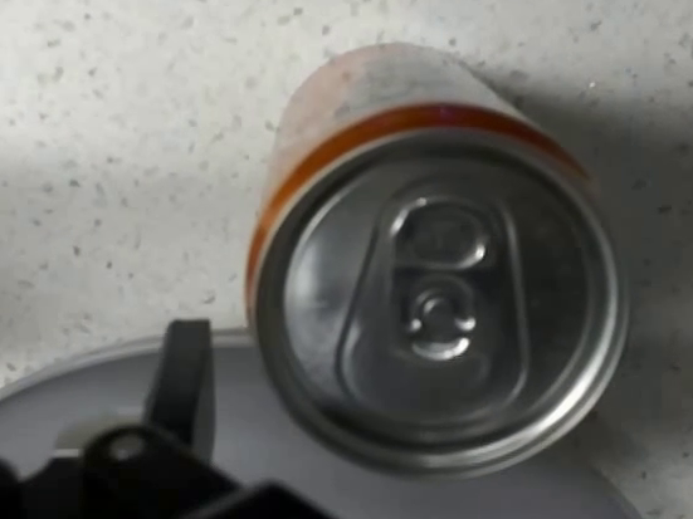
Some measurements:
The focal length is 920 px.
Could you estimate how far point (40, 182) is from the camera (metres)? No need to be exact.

0.23 m

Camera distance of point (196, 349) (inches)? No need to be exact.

6 in

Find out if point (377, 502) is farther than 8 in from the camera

Yes

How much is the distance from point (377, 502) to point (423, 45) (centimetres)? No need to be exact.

13 cm

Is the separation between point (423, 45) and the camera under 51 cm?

Yes

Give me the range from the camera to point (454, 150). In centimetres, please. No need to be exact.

13 cm

